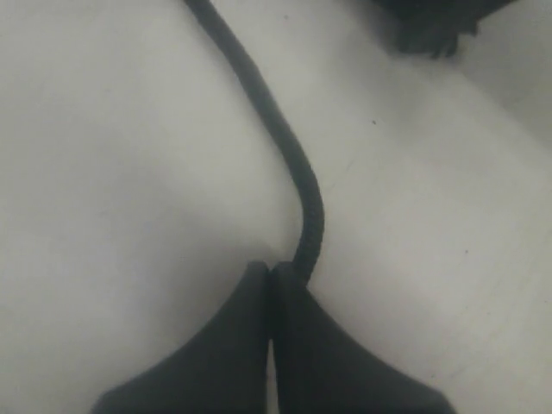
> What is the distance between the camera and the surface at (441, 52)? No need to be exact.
17 cm.
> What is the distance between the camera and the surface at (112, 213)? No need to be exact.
14 cm.
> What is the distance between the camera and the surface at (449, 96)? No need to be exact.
16 cm.
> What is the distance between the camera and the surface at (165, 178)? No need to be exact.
14 cm.
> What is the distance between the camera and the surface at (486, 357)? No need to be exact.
14 cm.
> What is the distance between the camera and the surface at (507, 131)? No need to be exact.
16 cm.
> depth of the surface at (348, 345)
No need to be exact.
7 cm.
